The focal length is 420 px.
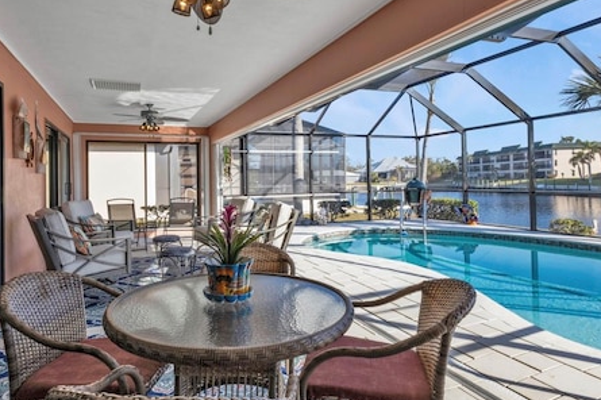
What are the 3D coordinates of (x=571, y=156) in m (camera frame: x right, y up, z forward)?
(5.35, 0.85, 8.45)

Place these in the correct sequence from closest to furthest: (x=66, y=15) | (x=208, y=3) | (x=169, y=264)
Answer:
1. (x=208, y=3)
2. (x=66, y=15)
3. (x=169, y=264)

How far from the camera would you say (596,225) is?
7.89 meters

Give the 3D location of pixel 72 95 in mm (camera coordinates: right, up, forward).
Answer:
(-3384, 1541, 6172)

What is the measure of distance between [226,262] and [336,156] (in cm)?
996

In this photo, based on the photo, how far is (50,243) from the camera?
3520mm

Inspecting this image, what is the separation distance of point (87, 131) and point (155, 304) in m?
8.39

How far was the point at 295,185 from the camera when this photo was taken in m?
11.0

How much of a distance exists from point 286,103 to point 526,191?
621 centimetres

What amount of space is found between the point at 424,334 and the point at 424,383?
1.03 ft

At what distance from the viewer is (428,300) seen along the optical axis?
171 cm

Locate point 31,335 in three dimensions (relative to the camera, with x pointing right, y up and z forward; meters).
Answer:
(-0.94, -0.48, 1.42)

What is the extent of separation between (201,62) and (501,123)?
24.0ft

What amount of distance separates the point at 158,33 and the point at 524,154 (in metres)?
8.06

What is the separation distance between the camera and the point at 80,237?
4.60 metres

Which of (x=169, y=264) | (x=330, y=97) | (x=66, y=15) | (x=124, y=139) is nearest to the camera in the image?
(x=66, y=15)

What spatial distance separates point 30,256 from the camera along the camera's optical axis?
4453 mm

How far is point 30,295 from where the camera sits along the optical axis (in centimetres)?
164

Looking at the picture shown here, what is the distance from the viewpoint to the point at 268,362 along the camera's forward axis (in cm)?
121

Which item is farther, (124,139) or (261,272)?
(124,139)

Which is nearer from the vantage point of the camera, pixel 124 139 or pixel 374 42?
pixel 374 42

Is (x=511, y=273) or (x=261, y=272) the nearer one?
(x=261, y=272)

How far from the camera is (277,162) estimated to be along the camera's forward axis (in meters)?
10.7
